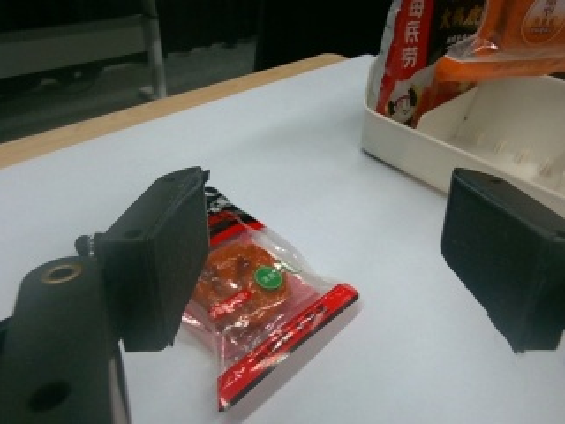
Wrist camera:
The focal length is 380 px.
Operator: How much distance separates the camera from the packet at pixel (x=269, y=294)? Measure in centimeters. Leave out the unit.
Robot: 22.5
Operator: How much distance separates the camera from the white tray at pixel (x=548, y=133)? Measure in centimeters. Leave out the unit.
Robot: 37.1
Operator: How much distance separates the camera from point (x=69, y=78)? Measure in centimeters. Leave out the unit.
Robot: 195.9
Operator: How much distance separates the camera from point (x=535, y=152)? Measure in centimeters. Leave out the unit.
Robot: 38.4
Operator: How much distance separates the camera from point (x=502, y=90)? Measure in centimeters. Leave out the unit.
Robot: 38.9
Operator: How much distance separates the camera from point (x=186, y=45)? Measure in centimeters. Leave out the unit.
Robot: 232.7
